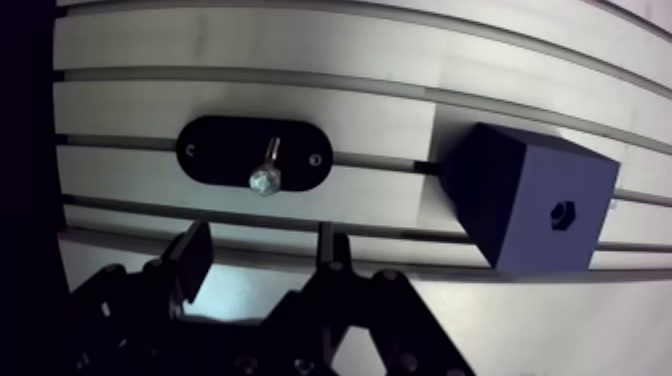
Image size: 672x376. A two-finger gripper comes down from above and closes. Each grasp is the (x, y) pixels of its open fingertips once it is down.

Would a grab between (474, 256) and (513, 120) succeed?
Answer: Yes

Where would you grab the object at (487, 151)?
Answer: [[475, 255], [515, 123]]

